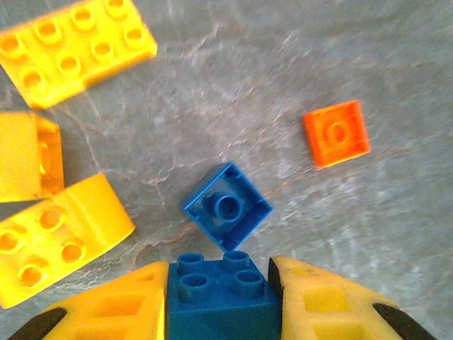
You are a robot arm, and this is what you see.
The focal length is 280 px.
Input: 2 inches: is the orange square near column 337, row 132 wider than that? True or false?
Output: false
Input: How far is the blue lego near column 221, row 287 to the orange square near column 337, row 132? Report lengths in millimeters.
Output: about 118 millimeters
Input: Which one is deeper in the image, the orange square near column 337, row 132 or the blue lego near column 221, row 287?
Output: the orange square
